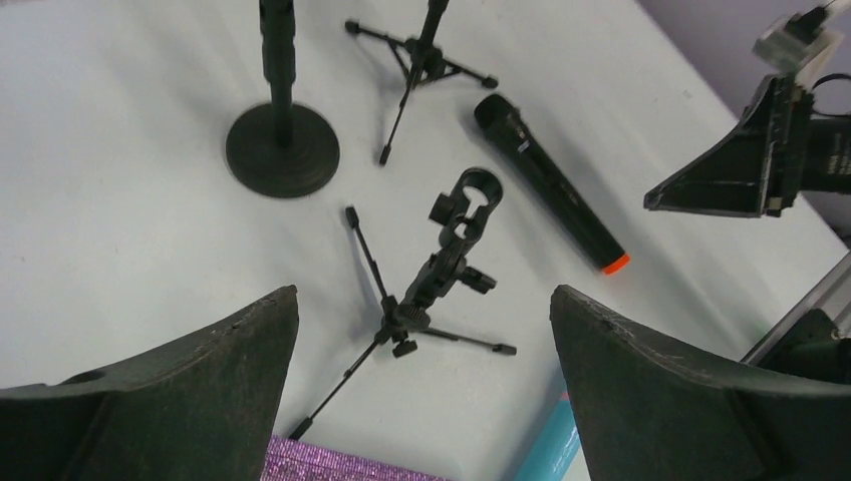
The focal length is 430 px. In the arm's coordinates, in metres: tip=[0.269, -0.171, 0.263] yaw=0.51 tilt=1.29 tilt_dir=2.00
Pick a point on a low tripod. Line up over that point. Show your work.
Low tripod: at (405, 320)
Spot straight below the gripper: (356, 375)
Gap right in the picture ≈ 0.017 m
Gap up in the picture ≈ 0.018 m
Picture right, in the arm's axes = (cos(yaw), sin(yaw)) = (cos(0.51), sin(0.51)) = (0.873, 0.488)
Picture up, in the arm's axes = (-sin(yaw), cos(yaw)) = (-0.488, 0.873)
Move = gap right × picture right + gap up × picture up = 0.017 × (0.873, 0.488) + 0.018 × (-0.488, 0.873) = (0.006, 0.024) m
Goal = tip + move = (0.269, -0.171) + (0.006, 0.024) = (0.275, -0.147) m
Distance to move = √(0.006² + 0.024²) = 0.025 m
Already lined up (within 0.02 m)? 0.025 ≥ 0.02, so no
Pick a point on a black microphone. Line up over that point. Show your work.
Black microphone: at (498, 114)
Spot straight below the gripper: (356, 375)
Gap right in the picture ≈ 0.136 m
Gap up in the picture ≈ 0.277 m
Picture right, in the arm's axes = (cos(yaw), sin(yaw)) = (cos(0.51), sin(0.51)) = (0.873, 0.488)
Picture up, in the arm's axes = (-sin(yaw), cos(yaw)) = (-0.488, 0.873)
Move = gap right × picture right + gap up × picture up = 0.136 × (0.873, 0.488) + 0.277 × (-0.488, 0.873) = (-0.016, 0.308) m
Goal = tip + move = (0.269, -0.171) + (-0.016, 0.308) = (0.253, 0.137) m
Distance to move = √((-0.016)² + 0.308²) = 0.308 m
Already lined up (within 0.02 m)? 0.308 ≥ 0.02, so no
